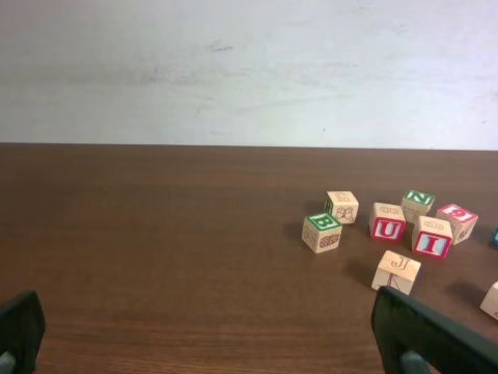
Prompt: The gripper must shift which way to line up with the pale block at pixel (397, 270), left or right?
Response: Right

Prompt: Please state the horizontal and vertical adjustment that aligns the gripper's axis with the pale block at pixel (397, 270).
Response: 17.0 centimetres right and 12.8 centimetres down

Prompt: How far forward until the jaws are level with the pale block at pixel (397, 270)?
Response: 16.8 centimetres

